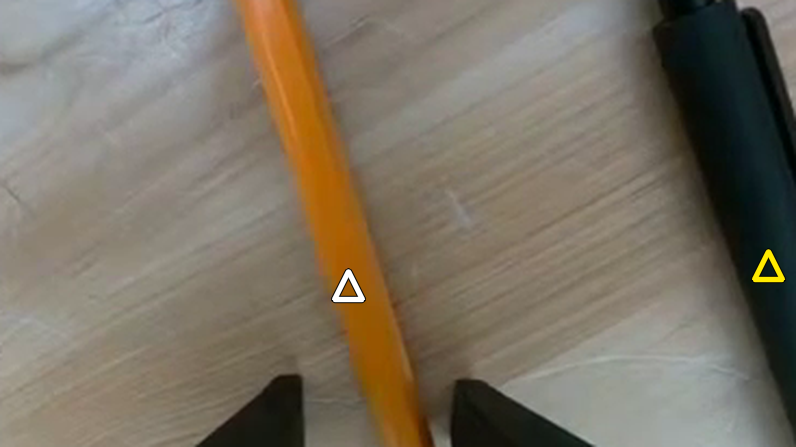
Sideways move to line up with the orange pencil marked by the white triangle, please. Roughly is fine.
Left by 6 millimeters
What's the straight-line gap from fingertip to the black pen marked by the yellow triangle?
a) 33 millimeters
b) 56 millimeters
b
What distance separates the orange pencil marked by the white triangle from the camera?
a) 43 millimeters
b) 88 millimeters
b
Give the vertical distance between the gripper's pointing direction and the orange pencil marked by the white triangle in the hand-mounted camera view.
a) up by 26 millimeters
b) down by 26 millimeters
a
